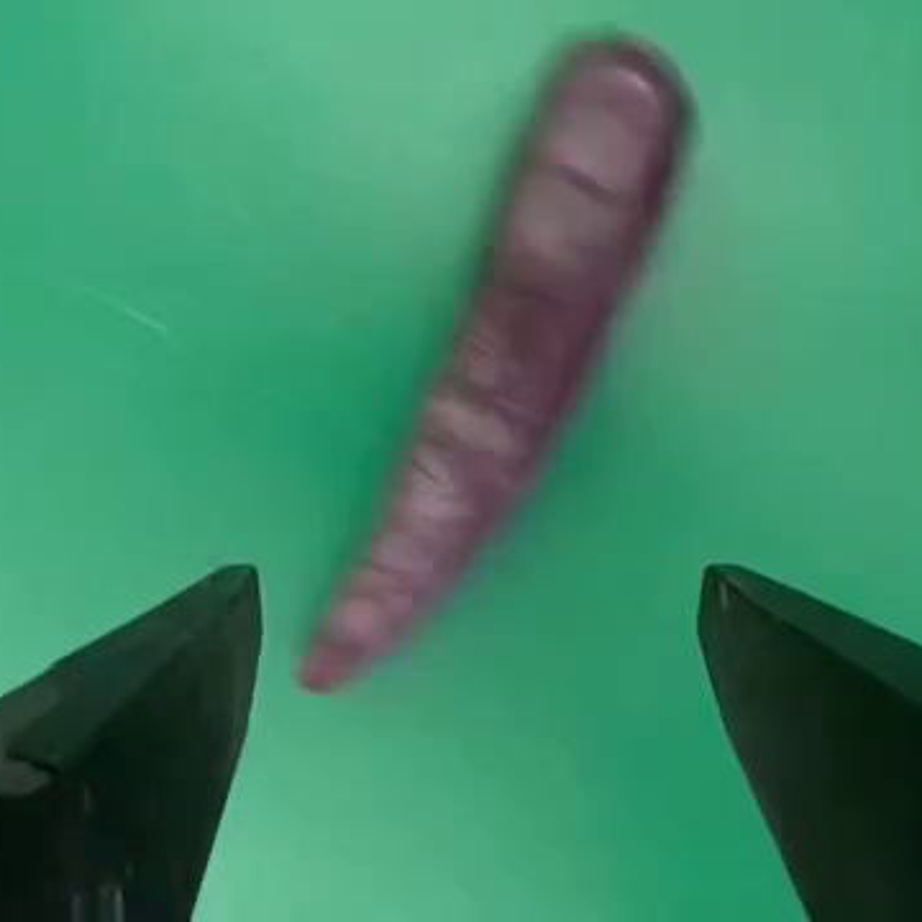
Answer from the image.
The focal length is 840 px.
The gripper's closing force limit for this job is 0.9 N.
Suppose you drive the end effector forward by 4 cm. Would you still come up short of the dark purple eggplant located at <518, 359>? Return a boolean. True
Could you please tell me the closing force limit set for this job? The closing force limit is 0.9 N.
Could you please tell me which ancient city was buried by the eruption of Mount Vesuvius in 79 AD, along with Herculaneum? Pompeii was buried by that eruption along with Herculaneum.
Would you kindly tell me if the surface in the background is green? Yes, the background surface is green.
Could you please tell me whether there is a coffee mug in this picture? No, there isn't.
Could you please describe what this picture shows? A long, tapered, wrinkled purplish object lies on a green surface, with two dark gripper fingers reaching in from the lower corners.
